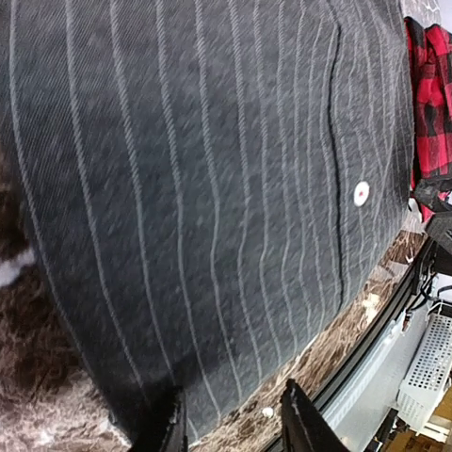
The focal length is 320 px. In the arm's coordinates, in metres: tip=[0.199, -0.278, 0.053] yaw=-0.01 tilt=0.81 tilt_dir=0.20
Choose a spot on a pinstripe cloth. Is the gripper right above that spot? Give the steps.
Pinstripe cloth: at (191, 141)
Spot straight below the gripper: (185, 364)
Offset right in the image ≈ 0.006 m
Offset up in the image ≈ 0.076 m
Image right, in the arm's axes = (cos(yaw), sin(yaw)) = (cos(-0.01), sin(-0.01)) = (1.000, -0.010)
Image up, in the arm's axes = (-sin(yaw), cos(yaw)) = (0.010, 1.000)
Move = offset right × image right + offset up × image up = 0.006 × (1.000, -0.010) + 0.076 × (0.010, 1.000) = (0.007, 0.076) m
Target = tip + move = (0.199, -0.278) + (0.007, 0.076) = (0.206, -0.202) m
Length of the move = √(0.007² + 0.076²) = 0.076 m
Lined up (within 0.02 m)? 0.076 ≥ 0.02, so no
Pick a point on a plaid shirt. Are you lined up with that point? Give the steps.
Plaid shirt: at (434, 49)
Spot straight below the gripper: (185, 364)
Offset right in the image ≈ 0.344 m
Offset up in the image ≈ 0.193 m
Image right, in the arm's axes = (cos(yaw), sin(yaw)) = (cos(-0.01), sin(-0.01)) = (1.000, -0.010)
Image up, in the arm's axes = (-sin(yaw), cos(yaw)) = (0.010, 1.000)
Move = offset right × image right + offset up × image up = 0.344 × (1.000, -0.010) + 0.193 × (0.010, 1.000) = (0.346, 0.190) m
Target = tip + move = (0.199, -0.278) + (0.346, 0.190) = (0.545, -0.088) m
Length of the move = √(0.346² + 0.190²) = 0.395 m
Lined up (within 0.02 m)? 0.395 ≥ 0.02, so no
